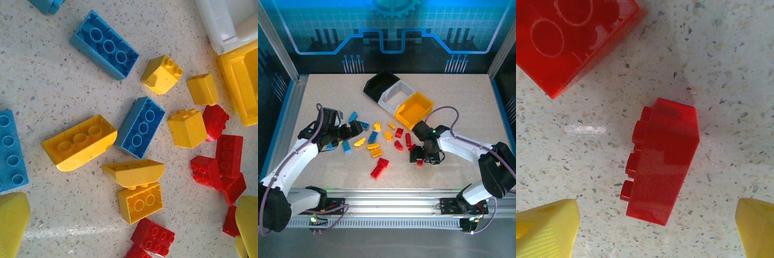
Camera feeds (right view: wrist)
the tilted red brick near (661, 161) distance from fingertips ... 2.6 cm
